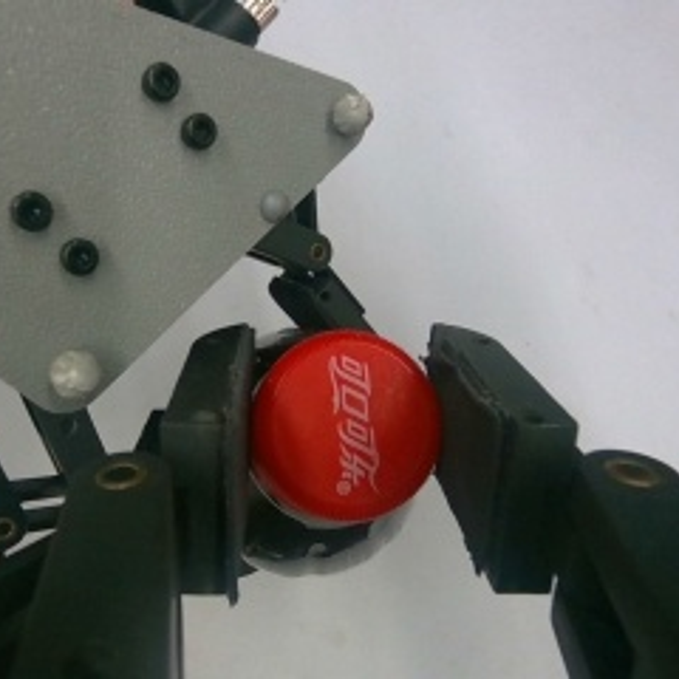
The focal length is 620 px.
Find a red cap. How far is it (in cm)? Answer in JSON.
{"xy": [343, 417], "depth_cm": 10.7}
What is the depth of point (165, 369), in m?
0.296
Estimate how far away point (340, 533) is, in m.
0.140
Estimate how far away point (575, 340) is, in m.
0.312
